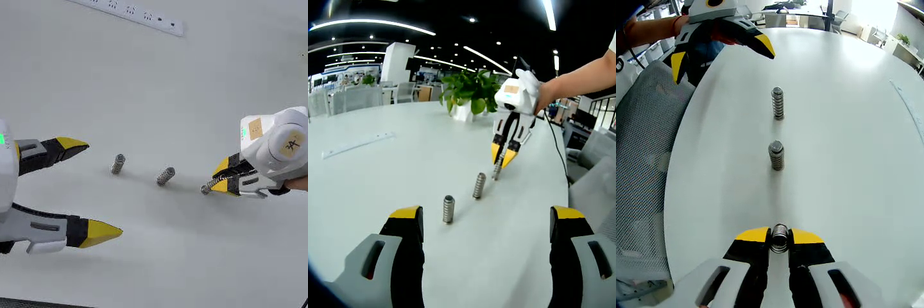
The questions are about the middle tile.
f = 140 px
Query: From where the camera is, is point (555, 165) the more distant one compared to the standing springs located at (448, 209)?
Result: Yes
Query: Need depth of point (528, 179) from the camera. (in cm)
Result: About 33.6 cm
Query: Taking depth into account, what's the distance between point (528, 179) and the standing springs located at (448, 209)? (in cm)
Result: About 25.6 cm
